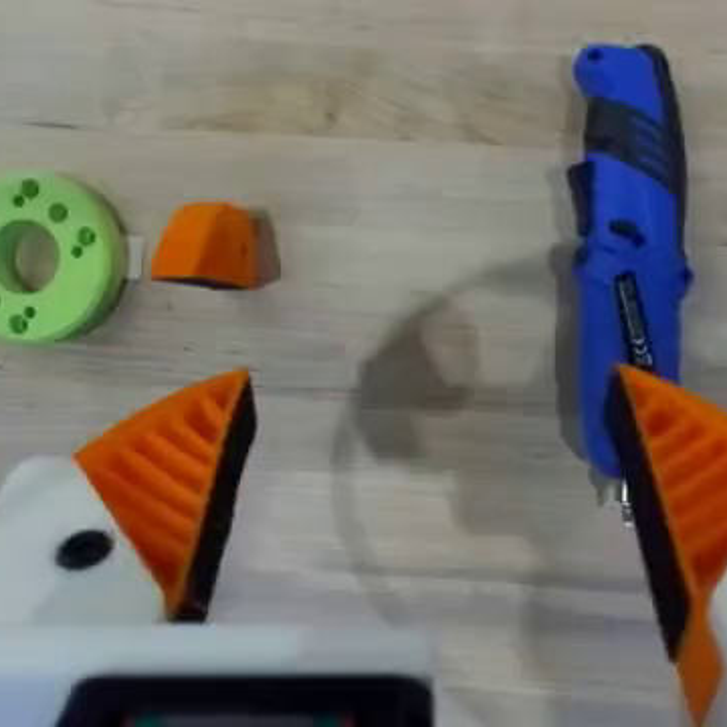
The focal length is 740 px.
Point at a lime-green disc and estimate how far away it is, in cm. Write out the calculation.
Location: (35, 198)
Edge pixels: (36, 172), (36, 342)
Span in pixels = 342 - 172 = 170 px
Real span ≈ 8.6 cm
Depth = focal length * real span / span in pixels = 740 * 8.6 / 170 = 37.4 cm
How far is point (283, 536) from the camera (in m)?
0.393
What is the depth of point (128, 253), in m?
0.392
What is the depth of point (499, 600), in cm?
38.7
